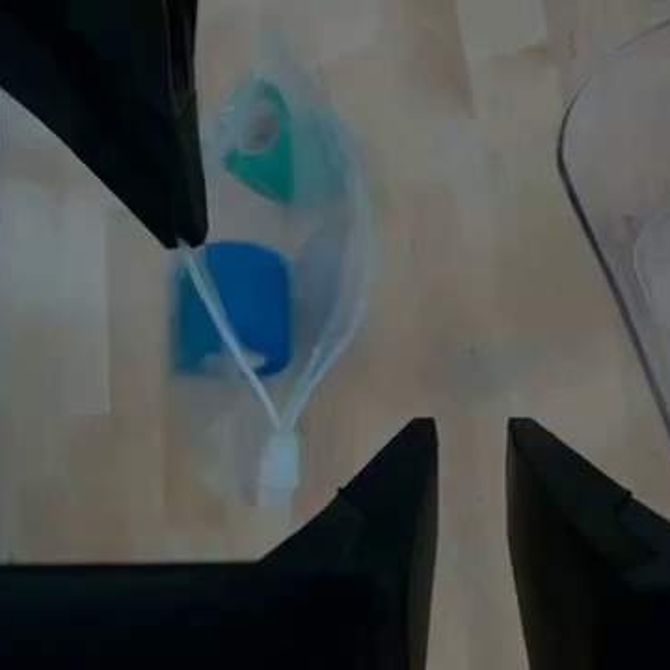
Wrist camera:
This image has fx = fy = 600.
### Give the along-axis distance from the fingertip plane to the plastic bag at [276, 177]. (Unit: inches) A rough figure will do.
9 in

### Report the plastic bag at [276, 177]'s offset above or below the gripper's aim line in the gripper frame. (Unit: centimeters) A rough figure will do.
2 cm up

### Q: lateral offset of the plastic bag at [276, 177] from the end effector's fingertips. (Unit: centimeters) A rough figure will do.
8 cm to the left

